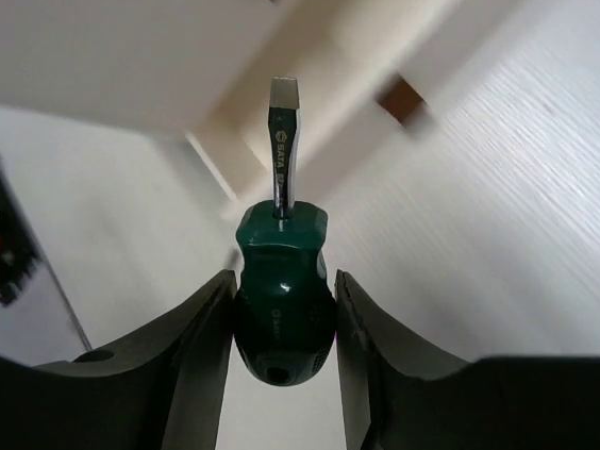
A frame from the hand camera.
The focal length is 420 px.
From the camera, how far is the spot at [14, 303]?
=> The camera's distance to the spot at [14, 303] comes out to 0.556 metres.
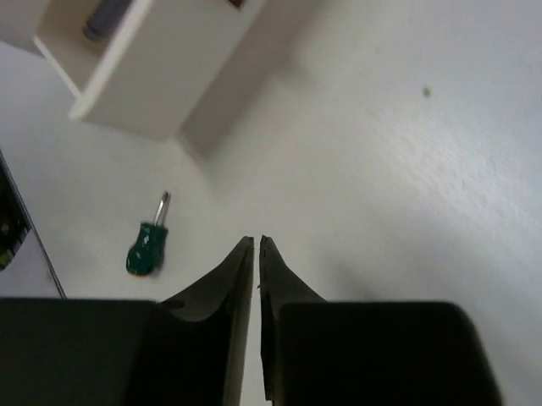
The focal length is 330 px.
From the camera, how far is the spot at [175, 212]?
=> The camera's distance to the spot at [175, 212] comes out to 0.373 metres.
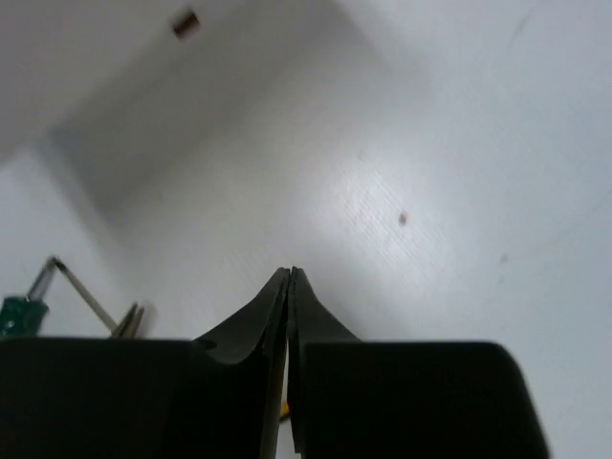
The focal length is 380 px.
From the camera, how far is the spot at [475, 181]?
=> The camera's distance to the spot at [475, 181] comes out to 0.259 metres.
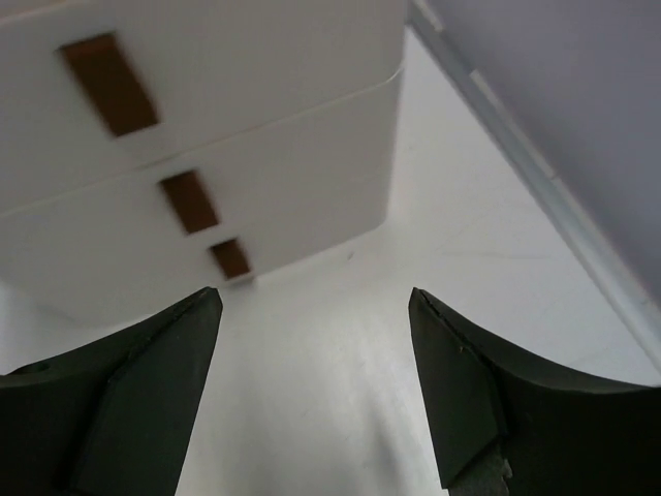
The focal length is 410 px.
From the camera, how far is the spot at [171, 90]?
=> The camera's distance to the spot at [171, 90] comes out to 0.167 metres.
